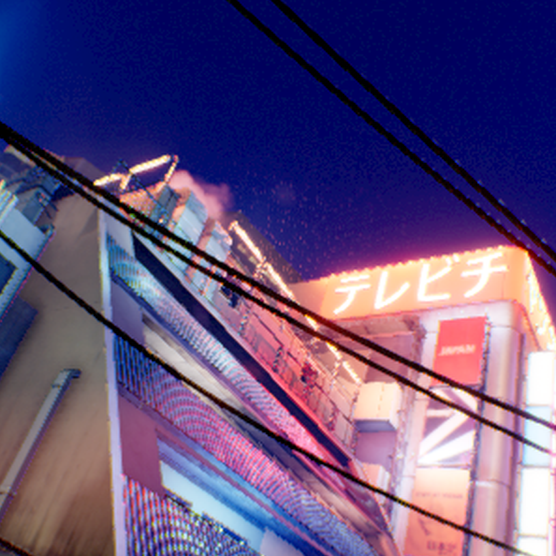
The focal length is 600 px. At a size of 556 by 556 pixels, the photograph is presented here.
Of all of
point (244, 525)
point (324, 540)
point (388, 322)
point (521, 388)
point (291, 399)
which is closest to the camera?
point (244, 525)

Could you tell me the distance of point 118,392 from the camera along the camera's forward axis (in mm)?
10852

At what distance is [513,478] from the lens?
27.7 m

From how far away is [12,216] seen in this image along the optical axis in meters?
10.6

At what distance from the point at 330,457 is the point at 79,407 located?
14.0 metres

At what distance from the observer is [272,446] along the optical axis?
1935cm

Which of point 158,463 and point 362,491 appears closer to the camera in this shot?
point 158,463

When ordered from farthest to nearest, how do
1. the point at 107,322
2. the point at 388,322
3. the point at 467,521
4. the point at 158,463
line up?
the point at 388,322, the point at 467,521, the point at 158,463, the point at 107,322

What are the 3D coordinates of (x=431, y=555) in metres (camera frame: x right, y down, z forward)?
(6.88, 12.49, 25.43)

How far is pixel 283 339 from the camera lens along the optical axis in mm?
24734

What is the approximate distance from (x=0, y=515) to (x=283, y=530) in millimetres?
8352

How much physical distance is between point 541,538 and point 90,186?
95.8 feet

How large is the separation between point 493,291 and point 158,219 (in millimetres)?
22140

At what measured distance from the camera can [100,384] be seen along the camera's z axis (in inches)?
413

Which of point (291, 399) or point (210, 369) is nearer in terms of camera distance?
point (210, 369)

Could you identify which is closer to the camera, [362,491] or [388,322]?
[362,491]

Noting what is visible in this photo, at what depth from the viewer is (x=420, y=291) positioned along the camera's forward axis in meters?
37.3

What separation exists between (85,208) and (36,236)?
5.23 metres

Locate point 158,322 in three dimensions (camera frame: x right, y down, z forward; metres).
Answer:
(-2.96, 1.20, 14.79)

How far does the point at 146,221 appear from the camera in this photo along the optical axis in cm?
307

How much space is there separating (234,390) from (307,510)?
398cm

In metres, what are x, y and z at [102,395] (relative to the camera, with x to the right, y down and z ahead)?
(-3.07, 2.11, 10.25)

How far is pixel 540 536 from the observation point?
26.2 meters
